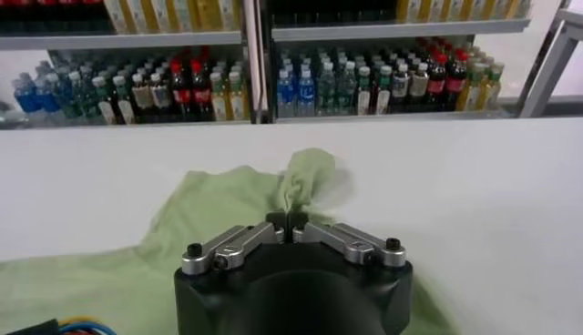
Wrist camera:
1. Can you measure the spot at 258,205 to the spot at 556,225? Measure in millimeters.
213 mm
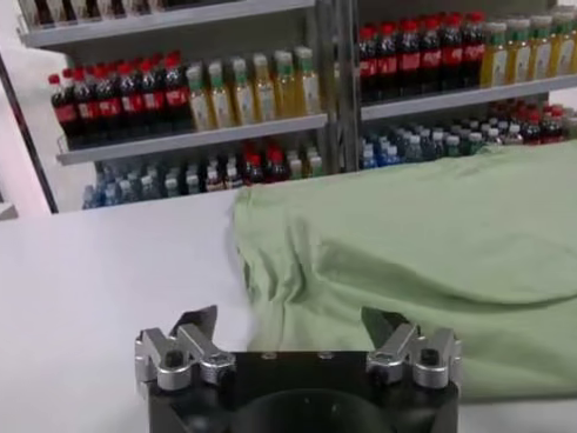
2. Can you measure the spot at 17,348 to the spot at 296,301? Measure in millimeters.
209 mm
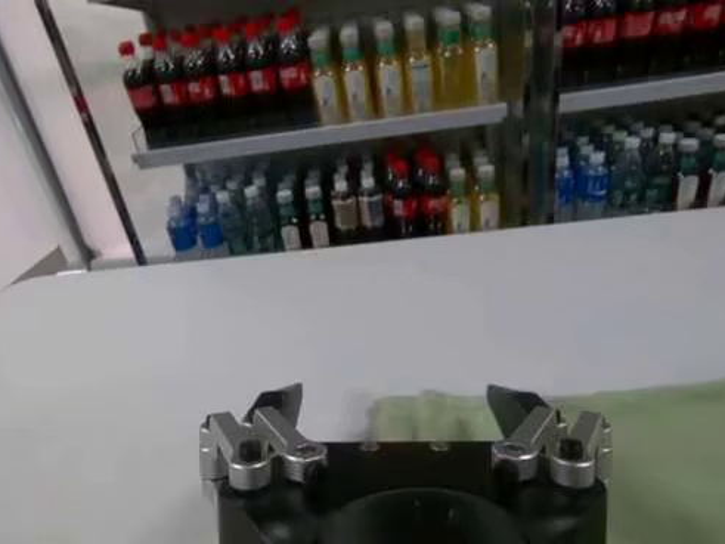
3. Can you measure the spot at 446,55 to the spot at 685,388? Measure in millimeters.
1015 mm
